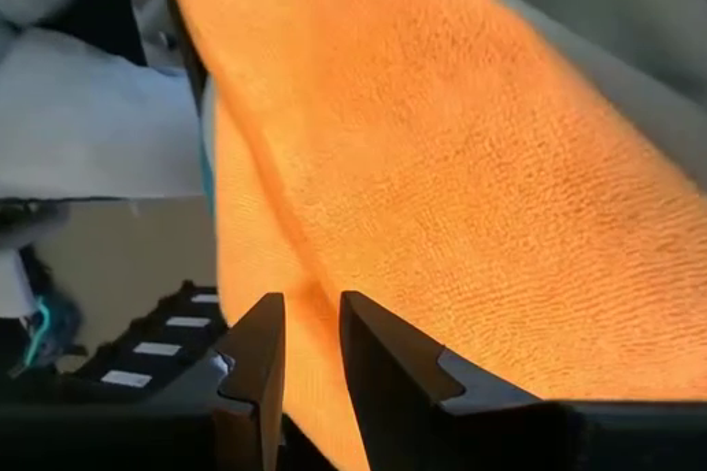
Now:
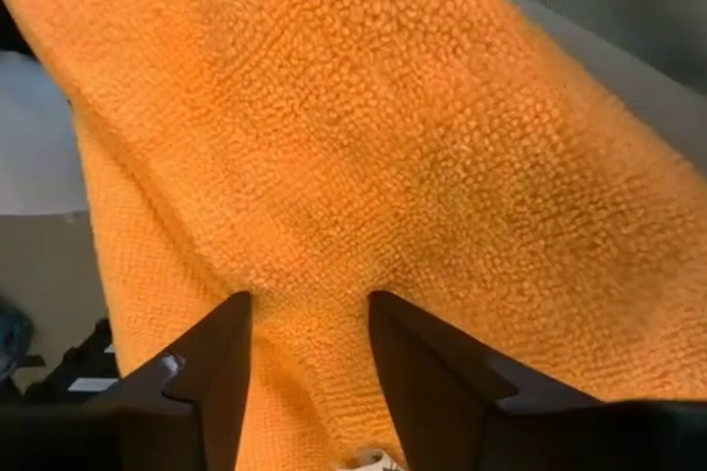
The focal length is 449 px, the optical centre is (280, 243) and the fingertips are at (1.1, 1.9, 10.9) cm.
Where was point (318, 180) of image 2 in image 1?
[380, 144]
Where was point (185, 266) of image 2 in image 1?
[275, 209]
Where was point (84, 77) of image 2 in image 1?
[228, 61]
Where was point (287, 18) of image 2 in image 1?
[376, 31]
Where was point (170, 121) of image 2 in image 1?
[281, 98]
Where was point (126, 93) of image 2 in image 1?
[255, 76]
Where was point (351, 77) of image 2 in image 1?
[416, 74]
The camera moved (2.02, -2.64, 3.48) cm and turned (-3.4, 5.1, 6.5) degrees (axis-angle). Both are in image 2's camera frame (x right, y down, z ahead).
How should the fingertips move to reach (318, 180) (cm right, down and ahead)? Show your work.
Same point in image 1: (380, 144)
Lens distortion: small
Corrected for the turn = (380, 144) rotated by (3.4, -5.1, -6.5) degrees = (327, 109)
Disparity in y = 109 − 180 = -71 px
Pixels from centre = 109 − 243 = -134 px
Depth = (focal length × move down − pixels from centre × move ahead) ÷ disparity = (449 × (-2.64) − (-134) × 3.48) ÷ (-71) = (-1185.36 − (-466.32)) ÷ (-71) = -719.04 ÷ (-71) = 10.1 cm
Right of the camera = (x − centre x) × depth ÷ focal length = (318 − 280) × 10.1 ÷ 449 = 0.9 cm
Down from the camera = (y − centre y) × depth ÷ focal length = (180 − 243) × 10.1 ÷ 449 = -1.4 cm
Offset = (right, down, depth) − fingertips = (0.9, -1.4, 10.1) − (1.1, 1.9, 10.9) = (-0.2, -3.3, -0.8) cm
Would the fingertips close on that exact spot? no
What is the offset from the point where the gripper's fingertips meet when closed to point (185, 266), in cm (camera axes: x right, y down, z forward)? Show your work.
Same point in image 1: (275, 209)
Lens distortion: small
Corrected for the turn = (275, 209) rotated by (3.4, -5.1, -6.5) degrees = (229, 185)
Disparity in y = 185 − 266 = -81 px
Pixels from centre = 185 − 243 = -58 px
Depth = (focal length × move down − pixels from centre × move ahead) ÷ disparity = (449 × (-2.64) − (-58) × 3.48) ÷ (-81) = (-1185.36 − (-201.84)) ÷ (-81) = -983.52 ÷ (-81) = 12.1 cm
Right of the camera = (x − centre x) × depth ÷ focal length = (185 − 280) × 12.1 ÷ 449 = -2.6 cm
Down from the camera = (y − centre y) × depth ÷ focal length = (266 − 243) × 12.1 ÷ 449 = 0.6 cm
Offset = (right, down, depth) − fingertips = (-2.6, 0.6, 12.1) − (1.1, 1.9, 10.9) = (-3.7, -1.3, 1.2) cm
Would the fingertips close on that exact spot? no
